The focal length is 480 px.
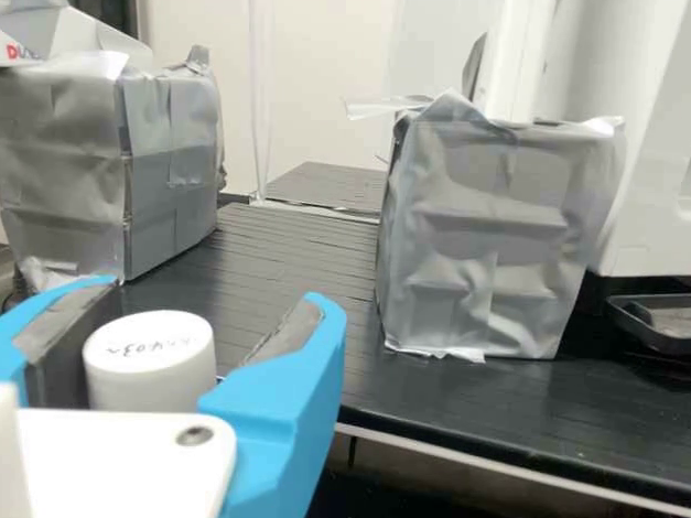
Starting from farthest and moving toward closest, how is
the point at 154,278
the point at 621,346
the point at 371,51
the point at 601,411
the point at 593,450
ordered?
the point at 371,51
the point at 154,278
the point at 621,346
the point at 601,411
the point at 593,450

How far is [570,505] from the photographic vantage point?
18.1 centimetres

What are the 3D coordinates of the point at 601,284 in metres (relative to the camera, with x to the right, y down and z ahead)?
(0.132, 0.013, 0.249)

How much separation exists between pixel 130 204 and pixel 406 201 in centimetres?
15.2

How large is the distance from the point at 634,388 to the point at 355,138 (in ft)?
2.486

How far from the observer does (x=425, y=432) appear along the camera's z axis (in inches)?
7.29

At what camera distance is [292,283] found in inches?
11.65

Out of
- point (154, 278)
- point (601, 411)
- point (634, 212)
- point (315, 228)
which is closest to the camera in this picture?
point (601, 411)

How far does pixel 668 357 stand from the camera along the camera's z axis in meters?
0.247

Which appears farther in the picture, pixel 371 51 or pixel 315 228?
pixel 371 51

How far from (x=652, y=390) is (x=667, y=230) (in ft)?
0.257

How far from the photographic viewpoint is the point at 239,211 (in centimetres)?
42.0

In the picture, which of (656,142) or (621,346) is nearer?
(656,142)

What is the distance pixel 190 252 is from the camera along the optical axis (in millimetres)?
326

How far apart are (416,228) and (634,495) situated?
129 mm

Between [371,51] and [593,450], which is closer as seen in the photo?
[593,450]

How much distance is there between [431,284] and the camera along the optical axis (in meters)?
0.225

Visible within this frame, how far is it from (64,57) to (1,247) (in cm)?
16.8

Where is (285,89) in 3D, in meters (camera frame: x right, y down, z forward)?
(-0.112, -0.321, 0.915)

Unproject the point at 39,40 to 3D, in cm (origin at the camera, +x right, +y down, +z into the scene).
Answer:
(-16.4, -11.7, 26.2)

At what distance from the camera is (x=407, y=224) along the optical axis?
214 mm

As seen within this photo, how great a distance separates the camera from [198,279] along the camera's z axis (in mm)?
291
